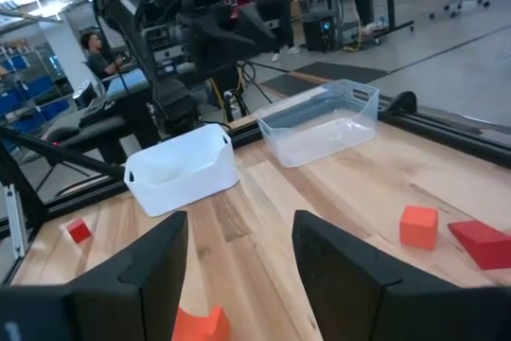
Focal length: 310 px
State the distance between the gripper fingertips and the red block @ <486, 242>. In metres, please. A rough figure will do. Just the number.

0.30

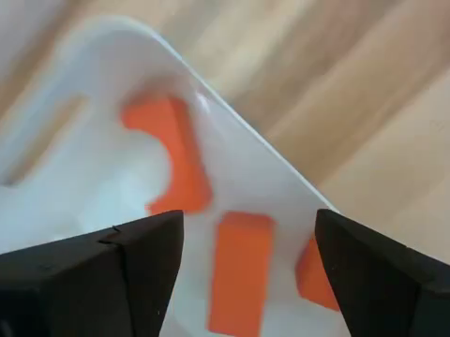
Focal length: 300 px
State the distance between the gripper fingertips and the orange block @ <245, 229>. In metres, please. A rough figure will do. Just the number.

0.05

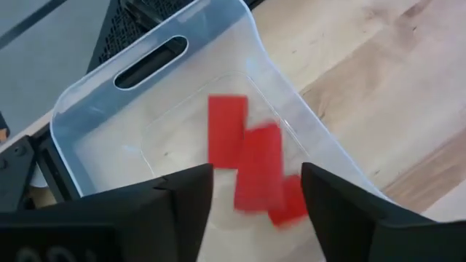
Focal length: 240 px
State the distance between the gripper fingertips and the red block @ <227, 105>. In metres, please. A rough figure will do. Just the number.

0.10

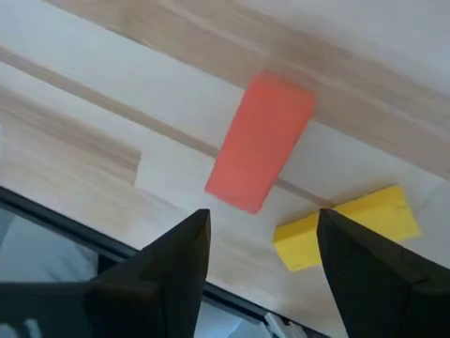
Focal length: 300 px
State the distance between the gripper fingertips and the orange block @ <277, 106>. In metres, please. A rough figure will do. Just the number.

0.05

